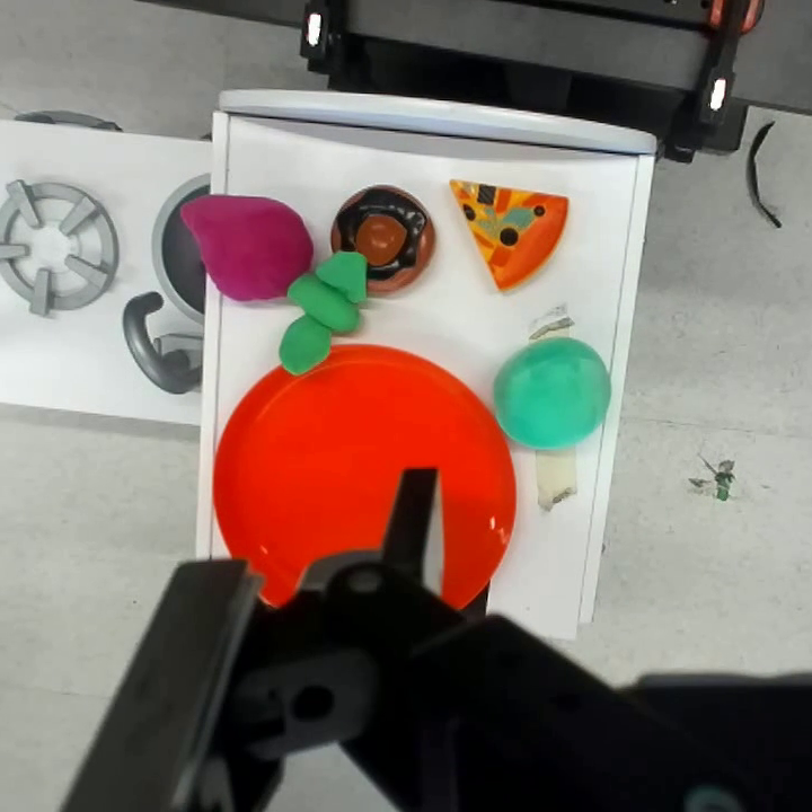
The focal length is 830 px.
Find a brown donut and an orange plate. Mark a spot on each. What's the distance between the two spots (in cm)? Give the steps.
Brown donut: pixel (382, 227), depth ≈ 46.7 cm
Orange plate: pixel (358, 421), depth ≈ 51.0 cm
Difference in the image plane ≈ 11.3 cm
Depth difference = 51.0 − 46.7 = 4.3 cm
Total distance = √(difference in the image plane² + depth difference²) = √(11.3² + 4.3²) = 12.1 cm
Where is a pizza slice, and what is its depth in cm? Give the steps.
Pixel: (513, 215)
Opposite edges: (496, 286), (510, 189)
Span in pixels = √((510 − 496)² + (286 − 189)²) = 98 px
True span ≈ 5.5 cm
Depth = focal length × true span / span in pixels = 830 × 5.5 / 98 = 46.6 cm
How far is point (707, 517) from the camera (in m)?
1.40
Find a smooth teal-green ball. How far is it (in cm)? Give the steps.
Pixel: (553, 381)
Opposite edges: (494, 393), (610, 393)
Span in pixels = 610 − 494 = 116 px
True span ≈ 6.5 cm
Depth = focal length × true span / span in pixels = 830 × 6.5 / 116 = 46.5 cm
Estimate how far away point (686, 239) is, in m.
1.29
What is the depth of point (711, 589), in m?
1.42
